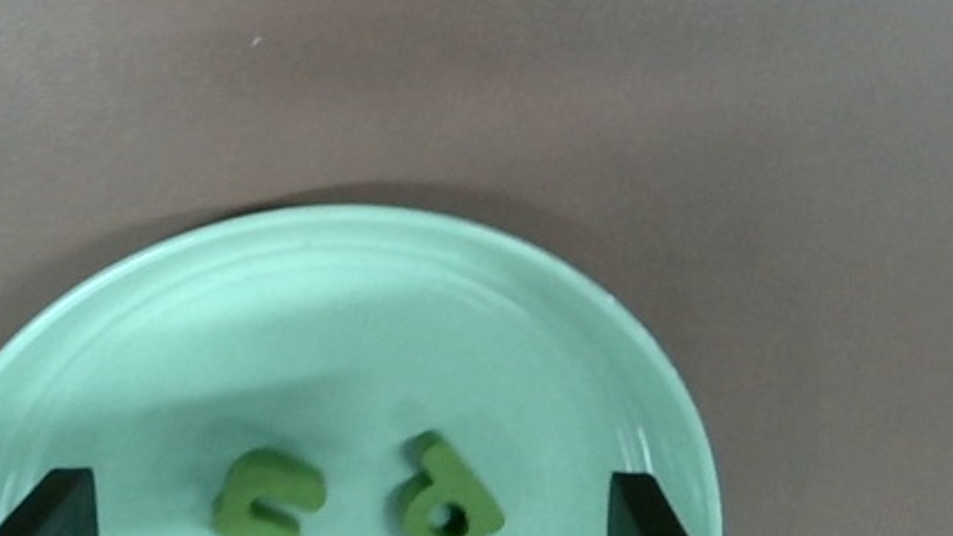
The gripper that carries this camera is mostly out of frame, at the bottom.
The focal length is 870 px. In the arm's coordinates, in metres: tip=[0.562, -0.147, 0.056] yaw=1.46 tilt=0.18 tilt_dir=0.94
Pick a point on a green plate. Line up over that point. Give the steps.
Green plate: at (326, 337)
Spot straight below the gripper: (330, 397)
Gap right in the image ≈ -0.001 m
Gap up in the image ≈ 0.017 m
Image right, in the arm's axes = (cos(yaw), sin(yaw)) = (cos(1.46), sin(1.46)) = (0.111, 0.994)
Image up, in the arm's axes = (-sin(yaw), cos(yaw)) = (-0.994, 0.111)
Move = gap right × image right + gap up × image up = -0.001 × (0.111, 0.994) + 0.017 × (-0.994, 0.111) = (-0.017, 0.001) m
New position = tip + move = (0.562, -0.147) + (-0.017, 0.001) = (0.545, -0.146) m
Length of the move = √((-0.017)² + 0.001²) = 0.017 m
Lined up to begin with (within 0.02 m)? 0.017 < 0.02, so yes
